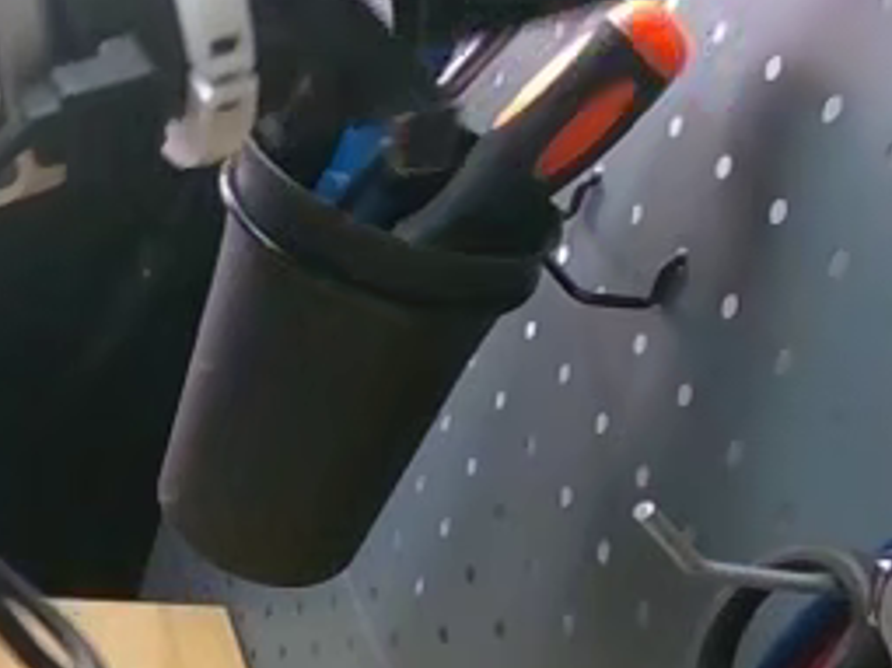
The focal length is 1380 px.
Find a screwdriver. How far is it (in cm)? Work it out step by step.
Location: (603, 82)
Edge pixels: (512, 103), (583, 166)
Apparent size = √((583 − 512)² + (166 − 103)²) = 95 px
True size ≈ 2.2 cm
Depth = focal length × true size / apparent size = 1380 × 2.2 / 95 = 32.0 cm
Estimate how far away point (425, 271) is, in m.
0.31
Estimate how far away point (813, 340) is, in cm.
31.0
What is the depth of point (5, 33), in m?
0.25
